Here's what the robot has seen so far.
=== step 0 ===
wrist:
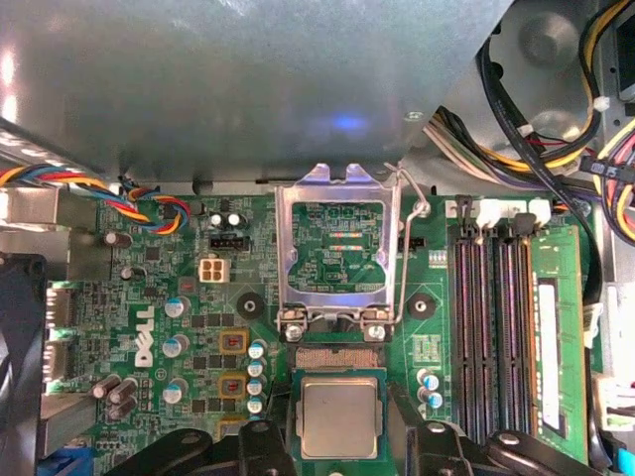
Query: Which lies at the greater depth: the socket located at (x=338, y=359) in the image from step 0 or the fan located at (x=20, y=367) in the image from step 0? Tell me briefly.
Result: Probably the socket.
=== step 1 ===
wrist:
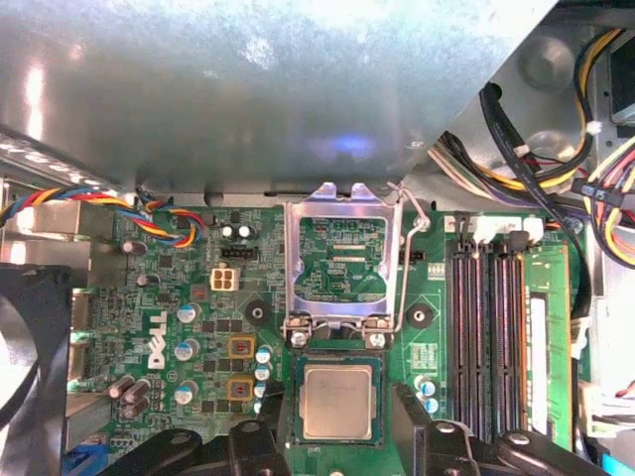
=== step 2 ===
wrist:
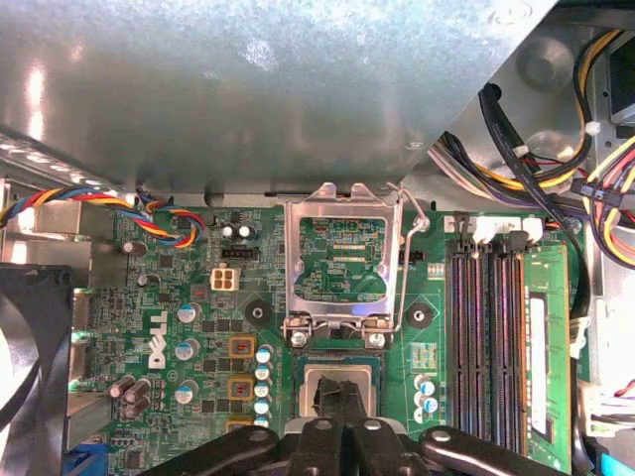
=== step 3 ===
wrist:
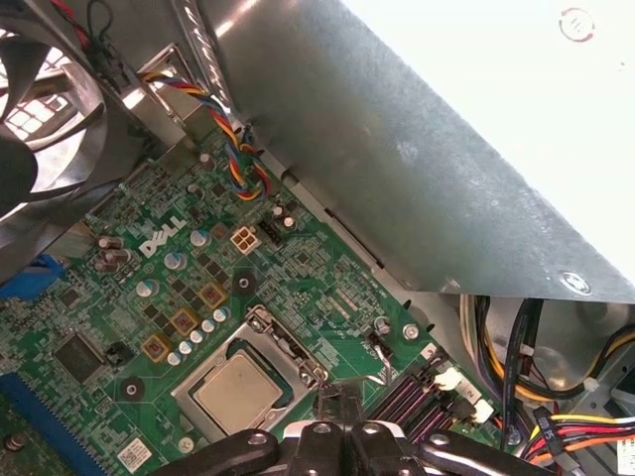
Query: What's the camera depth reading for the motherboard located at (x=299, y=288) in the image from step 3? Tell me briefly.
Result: It's roughly 202mm from the lens.
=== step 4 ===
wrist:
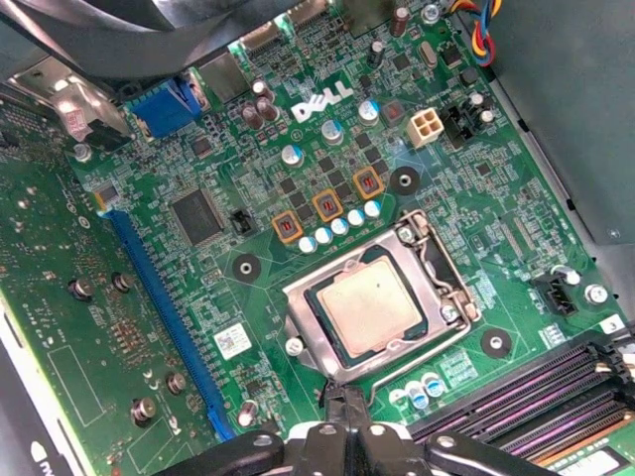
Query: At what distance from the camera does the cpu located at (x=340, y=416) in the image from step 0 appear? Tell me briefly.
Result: The camera is 152mm from the cpu located at (x=340, y=416) in the image from step 0.
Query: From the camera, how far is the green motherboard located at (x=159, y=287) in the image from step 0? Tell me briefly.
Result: Looks like 174mm.
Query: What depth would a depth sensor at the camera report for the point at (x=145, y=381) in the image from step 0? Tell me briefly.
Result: 170mm from the camera.
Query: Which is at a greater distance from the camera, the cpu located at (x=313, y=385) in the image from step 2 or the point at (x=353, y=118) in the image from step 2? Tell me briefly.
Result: My answer is the cpu located at (x=313, y=385) in the image from step 2.
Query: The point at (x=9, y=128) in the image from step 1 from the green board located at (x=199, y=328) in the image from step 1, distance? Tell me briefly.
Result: It's about 107mm.
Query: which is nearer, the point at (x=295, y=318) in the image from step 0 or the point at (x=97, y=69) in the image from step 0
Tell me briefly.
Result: The point at (x=97, y=69) in the image from step 0 is closer to the camera.
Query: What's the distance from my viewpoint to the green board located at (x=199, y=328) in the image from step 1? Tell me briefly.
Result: I'd say 183mm.
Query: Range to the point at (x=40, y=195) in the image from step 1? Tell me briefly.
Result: Estimated at 110mm.
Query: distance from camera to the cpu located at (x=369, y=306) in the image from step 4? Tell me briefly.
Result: Depth: 156mm.
